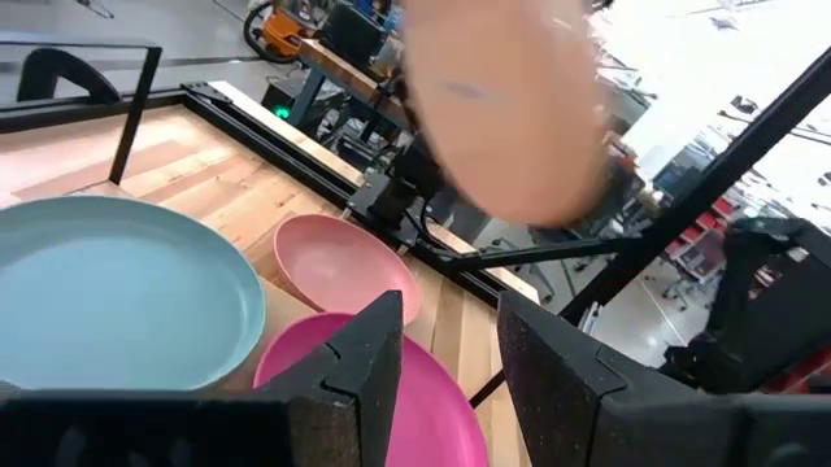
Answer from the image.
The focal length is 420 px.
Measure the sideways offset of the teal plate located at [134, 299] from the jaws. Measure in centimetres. 21.0 left
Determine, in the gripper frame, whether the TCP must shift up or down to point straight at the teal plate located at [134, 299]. down
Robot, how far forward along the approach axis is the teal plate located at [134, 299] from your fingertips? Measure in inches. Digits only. 6.4
